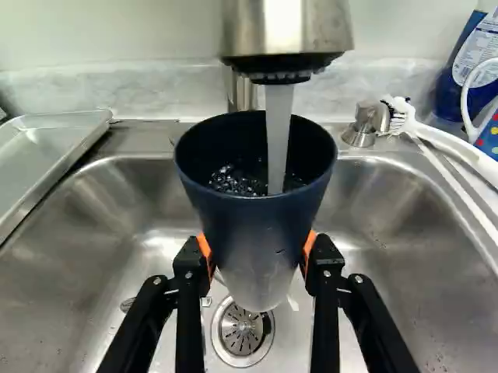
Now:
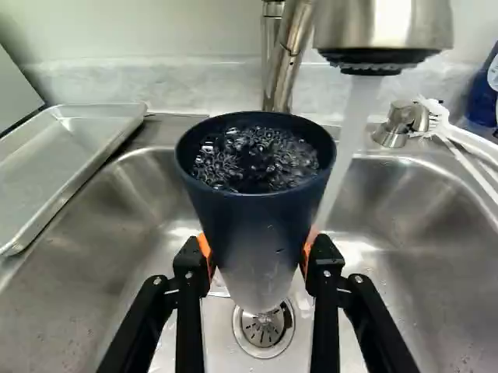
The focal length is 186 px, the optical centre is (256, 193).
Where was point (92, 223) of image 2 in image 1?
[53, 239]
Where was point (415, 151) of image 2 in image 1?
[383, 149]
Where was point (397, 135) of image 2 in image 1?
[365, 135]
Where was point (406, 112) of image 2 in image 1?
[371, 111]
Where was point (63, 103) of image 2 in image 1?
[26, 114]
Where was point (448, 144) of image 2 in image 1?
[417, 141]
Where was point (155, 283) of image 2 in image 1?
on the gripper
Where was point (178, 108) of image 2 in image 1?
[147, 114]
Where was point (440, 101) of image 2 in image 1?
[407, 98]
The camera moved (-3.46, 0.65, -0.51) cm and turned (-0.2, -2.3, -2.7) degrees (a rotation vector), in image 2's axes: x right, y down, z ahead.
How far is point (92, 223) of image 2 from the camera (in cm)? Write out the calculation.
Match in image 1: (53, 239)
Lens distortion: too large to triangulate
Depth by eye ≈ 26.6 cm
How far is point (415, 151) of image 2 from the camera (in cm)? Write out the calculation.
Match in image 1: (383, 149)
Lens distortion: small
With the camera's turn undone = (383, 149) rotated by (0.2, 2.3, 2.7) degrees = (396, 153)
Shift in x = 396 - 415 = -19 px
Pixels from centre = 396 - 256 = 140 px
Depth = (focal length · move right - pixels from centre · move ahead) / shift = (186 · (-3.46) - 140 · (-0.51)) / (-19) = (-643.56 - (-71.4)) / (-19) = -572.16 / (-19) = 30.1 cm
